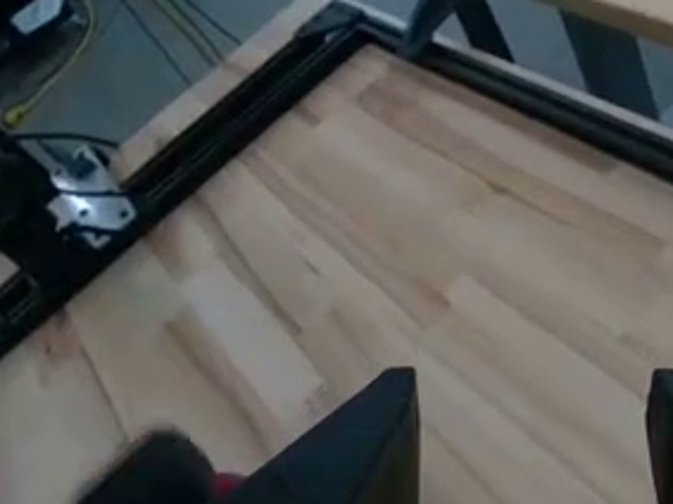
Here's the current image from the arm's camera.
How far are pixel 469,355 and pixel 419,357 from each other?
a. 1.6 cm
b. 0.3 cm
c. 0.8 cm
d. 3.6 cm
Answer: d
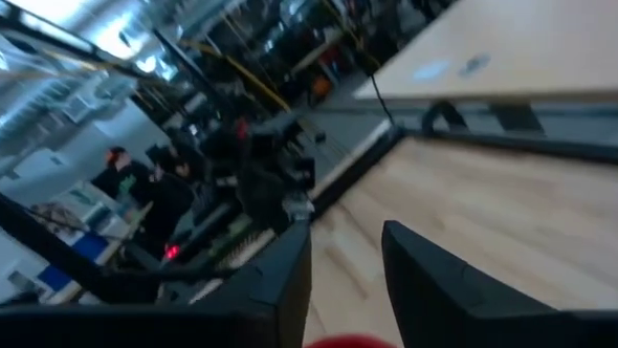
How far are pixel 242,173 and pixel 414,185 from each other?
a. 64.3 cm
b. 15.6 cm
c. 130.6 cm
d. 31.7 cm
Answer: d
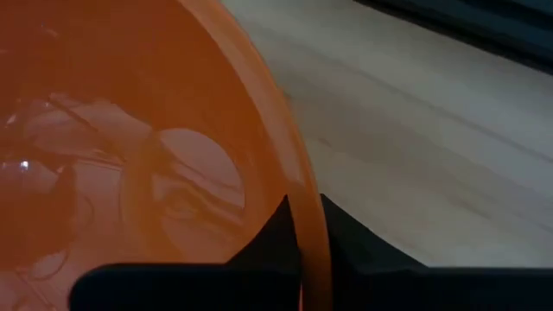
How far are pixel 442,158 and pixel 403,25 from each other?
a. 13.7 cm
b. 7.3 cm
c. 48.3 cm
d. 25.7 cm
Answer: b
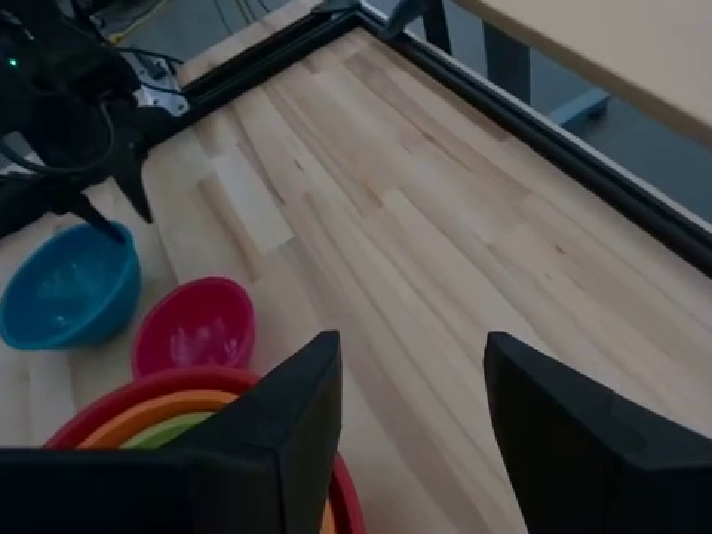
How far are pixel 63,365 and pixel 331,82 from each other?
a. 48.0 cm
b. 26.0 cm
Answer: a
